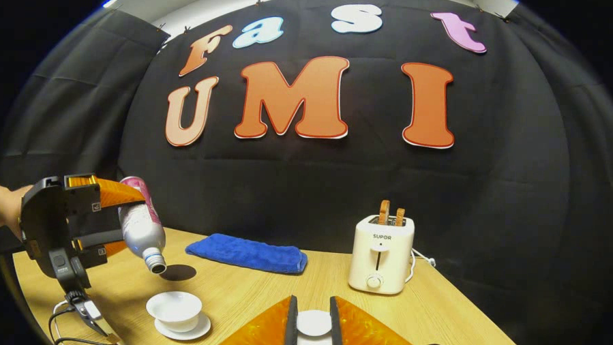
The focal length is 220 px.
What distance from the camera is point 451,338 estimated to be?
0.541ft

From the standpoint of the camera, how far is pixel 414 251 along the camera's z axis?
1.711ft

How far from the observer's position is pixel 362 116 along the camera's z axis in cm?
55.0

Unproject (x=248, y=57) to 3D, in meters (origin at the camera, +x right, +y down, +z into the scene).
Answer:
(-0.213, -0.496, 0.688)

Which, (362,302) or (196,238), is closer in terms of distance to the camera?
(362,302)

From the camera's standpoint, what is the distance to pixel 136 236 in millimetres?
204

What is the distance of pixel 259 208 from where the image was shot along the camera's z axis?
2.131 feet

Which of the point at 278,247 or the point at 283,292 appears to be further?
the point at 278,247

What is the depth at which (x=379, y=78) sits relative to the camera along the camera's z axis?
528 mm

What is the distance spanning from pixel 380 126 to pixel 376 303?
466 mm

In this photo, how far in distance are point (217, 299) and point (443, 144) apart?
645 millimetres

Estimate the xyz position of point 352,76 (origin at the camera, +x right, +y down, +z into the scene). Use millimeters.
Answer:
(127, -316, 555)

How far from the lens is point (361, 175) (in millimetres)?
564

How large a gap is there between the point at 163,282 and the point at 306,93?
66.1 centimetres

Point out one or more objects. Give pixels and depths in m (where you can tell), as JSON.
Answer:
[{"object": "teacup lid", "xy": [314, 324], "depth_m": 0.097}, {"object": "water bottle", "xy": [142, 228]}, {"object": "worktop", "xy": [459, 334], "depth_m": 0.168}, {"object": "dark round coaster", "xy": [178, 272], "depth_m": 0.393}, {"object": "blue cloth", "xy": [246, 253], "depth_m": 0.530}, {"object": "toaster", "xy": [380, 253], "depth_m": 0.347}]

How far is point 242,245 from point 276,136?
0.382 m

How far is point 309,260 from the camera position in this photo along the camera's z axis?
1.791 ft

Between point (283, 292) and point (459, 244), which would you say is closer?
point (283, 292)
